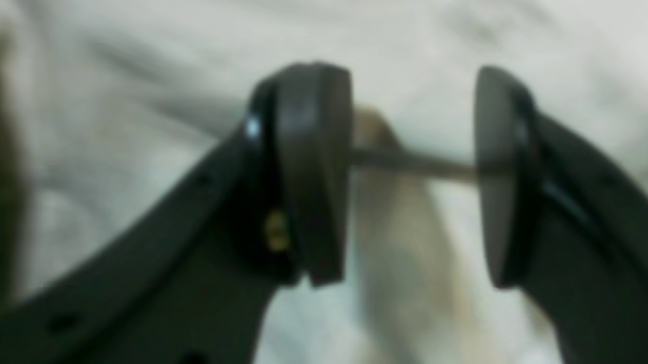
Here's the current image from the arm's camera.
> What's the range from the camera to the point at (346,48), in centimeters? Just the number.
12.0
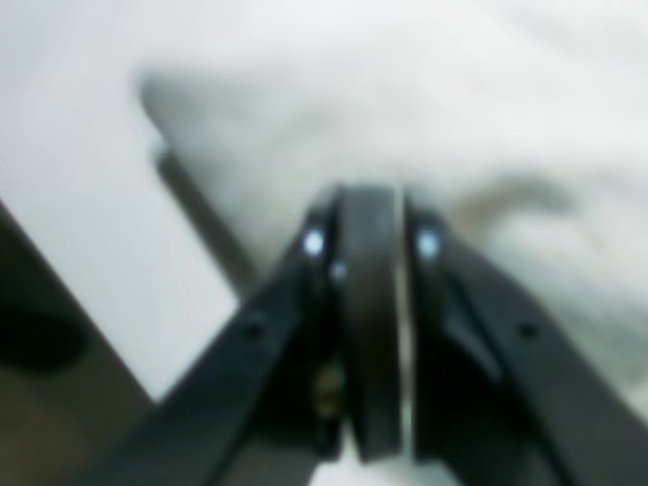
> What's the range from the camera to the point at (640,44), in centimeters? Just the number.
18.1
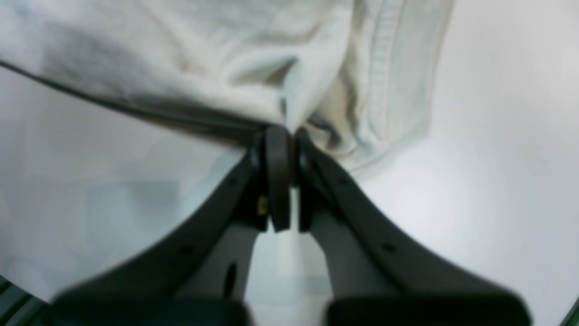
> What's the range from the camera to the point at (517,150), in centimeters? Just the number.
12.7
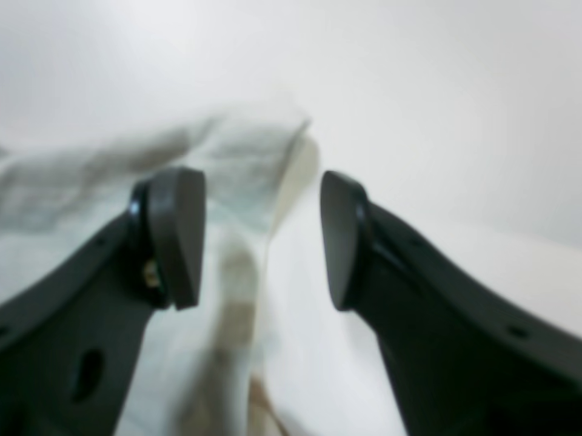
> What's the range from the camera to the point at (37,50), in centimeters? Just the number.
12.7
